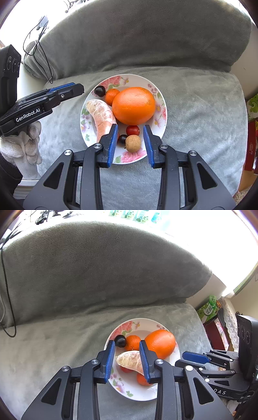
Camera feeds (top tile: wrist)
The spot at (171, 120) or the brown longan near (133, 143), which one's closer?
the brown longan near (133, 143)

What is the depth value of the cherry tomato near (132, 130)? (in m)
0.171 metres

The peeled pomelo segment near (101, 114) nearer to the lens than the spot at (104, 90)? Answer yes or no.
yes

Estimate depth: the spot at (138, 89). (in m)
0.155 metres

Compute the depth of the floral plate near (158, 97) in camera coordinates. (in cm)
17.3 centimetres

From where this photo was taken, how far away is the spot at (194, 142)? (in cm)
14.7 centimetres

